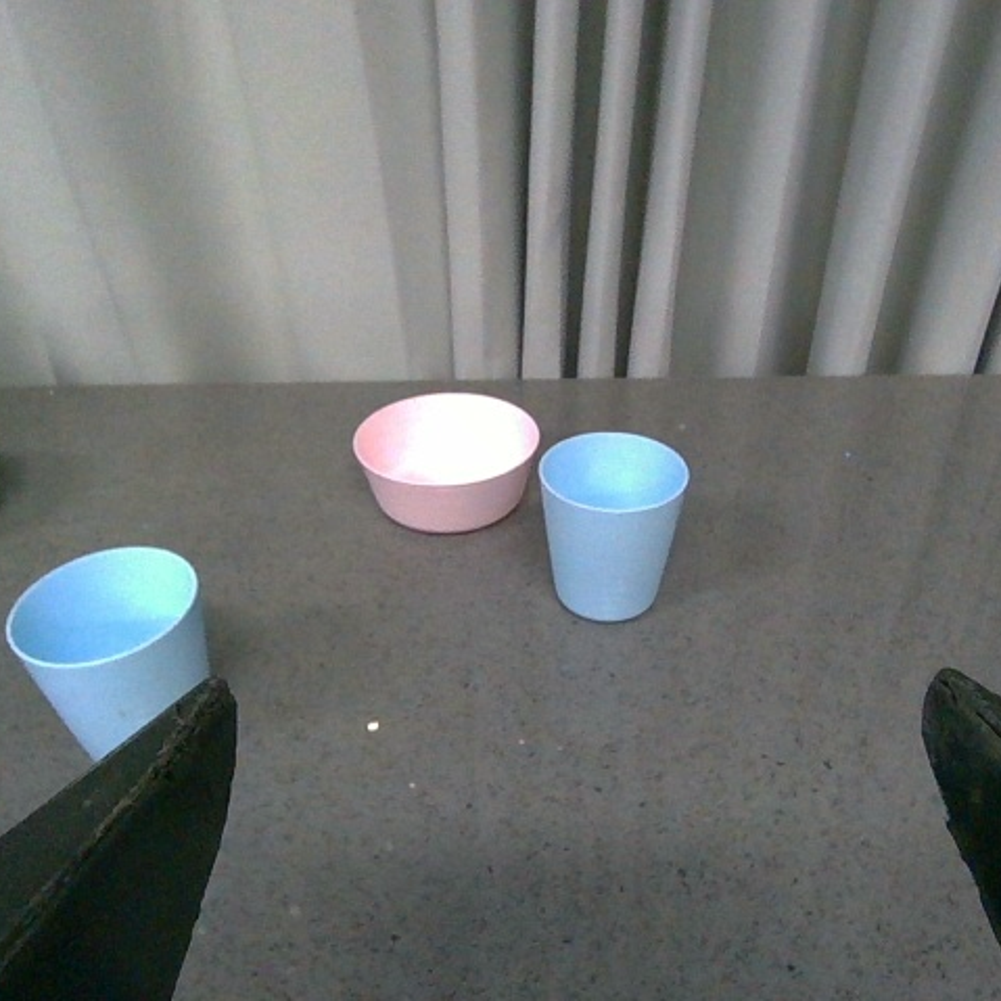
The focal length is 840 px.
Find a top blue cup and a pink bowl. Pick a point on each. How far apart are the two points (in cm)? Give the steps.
Top blue cup: pixel (613, 487), depth ≈ 46.7 cm
Pink bowl: pixel (446, 456), depth ≈ 59.5 cm
Gap in the image plane ≈ 10.6 cm
Depth gap = 59.5 − 46.7 = 12.8 cm
Distance = √(gap in the image plane² + depth gap²) = √(10.6² + 12.8²) = 16.6 cm
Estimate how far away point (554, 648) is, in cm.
43.9
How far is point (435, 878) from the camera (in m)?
0.329
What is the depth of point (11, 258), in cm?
67.8
